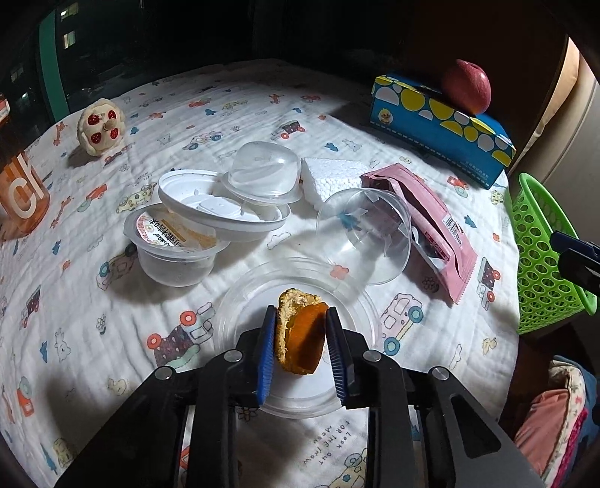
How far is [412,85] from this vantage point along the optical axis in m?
0.239

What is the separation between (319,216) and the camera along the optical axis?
17.9cm

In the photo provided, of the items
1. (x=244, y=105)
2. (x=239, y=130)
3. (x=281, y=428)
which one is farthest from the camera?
(x=244, y=105)

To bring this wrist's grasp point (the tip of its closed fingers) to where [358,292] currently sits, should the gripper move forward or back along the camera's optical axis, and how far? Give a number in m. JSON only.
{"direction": "forward", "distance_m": 0.024}

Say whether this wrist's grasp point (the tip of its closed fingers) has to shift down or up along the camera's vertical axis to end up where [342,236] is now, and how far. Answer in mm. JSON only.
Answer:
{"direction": "up", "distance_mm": 50}

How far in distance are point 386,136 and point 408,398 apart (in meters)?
0.331

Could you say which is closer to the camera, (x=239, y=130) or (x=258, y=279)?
(x=258, y=279)

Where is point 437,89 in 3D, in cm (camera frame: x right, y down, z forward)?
(23.6, -28.2, 26.4)

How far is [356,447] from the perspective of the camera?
9.7 cm

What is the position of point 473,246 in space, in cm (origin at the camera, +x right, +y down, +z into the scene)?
(17.7, -0.9, 18.6)

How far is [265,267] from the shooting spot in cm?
15.8

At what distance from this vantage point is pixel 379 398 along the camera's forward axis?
0.056m

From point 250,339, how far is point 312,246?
0.095 m

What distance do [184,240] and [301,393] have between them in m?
0.110

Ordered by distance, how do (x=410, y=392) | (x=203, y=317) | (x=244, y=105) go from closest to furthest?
1. (x=410, y=392)
2. (x=203, y=317)
3. (x=244, y=105)

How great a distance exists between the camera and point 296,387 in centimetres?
11.7

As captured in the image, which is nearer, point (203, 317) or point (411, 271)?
point (203, 317)

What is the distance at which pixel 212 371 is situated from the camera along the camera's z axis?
0.222 ft

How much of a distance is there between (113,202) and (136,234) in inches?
5.30

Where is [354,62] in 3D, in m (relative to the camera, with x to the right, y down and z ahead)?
(0.149, -0.519, 0.447)

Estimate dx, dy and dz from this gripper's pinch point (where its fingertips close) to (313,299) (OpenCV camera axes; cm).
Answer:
(0.8, -1.0, -0.4)

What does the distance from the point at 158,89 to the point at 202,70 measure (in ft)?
0.455

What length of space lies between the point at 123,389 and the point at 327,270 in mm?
166

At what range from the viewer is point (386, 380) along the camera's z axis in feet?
0.209

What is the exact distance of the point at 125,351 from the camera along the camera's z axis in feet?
0.364

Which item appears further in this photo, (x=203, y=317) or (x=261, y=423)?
(x=203, y=317)

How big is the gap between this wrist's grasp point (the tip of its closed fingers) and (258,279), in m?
0.040
